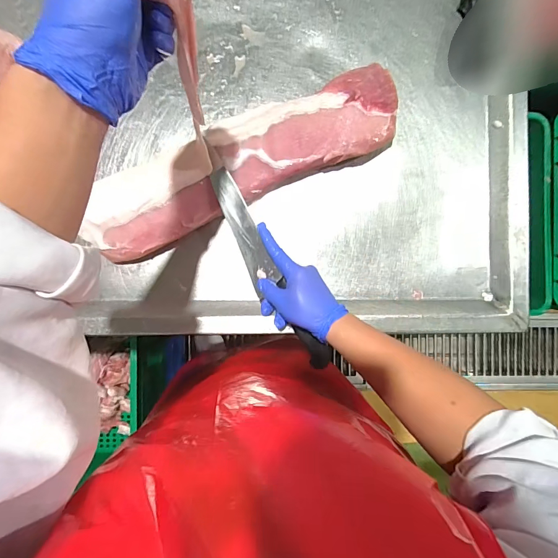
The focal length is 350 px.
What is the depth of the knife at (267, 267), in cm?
48.7
